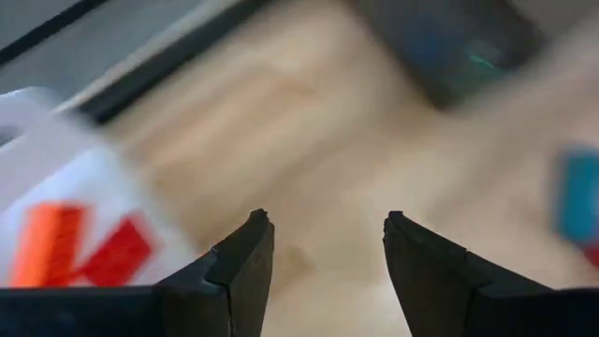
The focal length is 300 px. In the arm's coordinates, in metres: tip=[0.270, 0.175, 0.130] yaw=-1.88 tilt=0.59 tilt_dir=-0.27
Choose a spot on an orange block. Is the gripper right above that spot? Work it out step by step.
Orange block: pixel (52, 230)
Spot straight below the gripper: (320, 235)
Gap right in the image ≈ -0.195 m
Gap up in the image ≈ 0.003 m
Image right, in the arm's axes = (cos(yaw), sin(yaw)) = (cos(-1.88), sin(-1.88)) = (-0.304, -0.953)
Image up, in the arm's axes = (-sin(yaw), cos(yaw)) = (0.953, -0.304)
Move = gap right · image right + gap up · image up = -0.195 · (-0.304, -0.953) + 0.003 · (0.953, -0.304) = (0.062, 0.185) m
Target = tip + move = (0.270, 0.175) + (0.062, 0.185) = (0.332, 0.360) m
Length of the move = √(0.062² + 0.185²) = 0.195 m
Lined up (within 0.02 m)? 0.195 ≥ 0.02, so no
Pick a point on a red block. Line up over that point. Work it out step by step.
Red block: pixel (110, 267)
Spot straight below the gripper: (320, 235)
Gap right in the image ≈ -0.170 m
Gap up in the image ≈ -0.025 m
Image right, in the arm's axes = (cos(yaw), sin(yaw)) = (cos(-1.88), sin(-1.88)) = (-0.304, -0.953)
Image up, in the arm's axes = (-sin(yaw), cos(yaw)) = (0.953, -0.304)
Move = gap right · image right + gap up · image up = -0.170 · (-0.304, -0.953) + (-0.025) · (0.953, -0.304) = (0.028, 0.170) m
Target = tip + move = (0.270, 0.175) + (0.028, 0.170) = (0.298, 0.345) m
Length of the move = √(0.028² + 0.170²) = 0.172 m
Lined up before moving (within 0.02 m)? 0.172 ≥ 0.02, so no
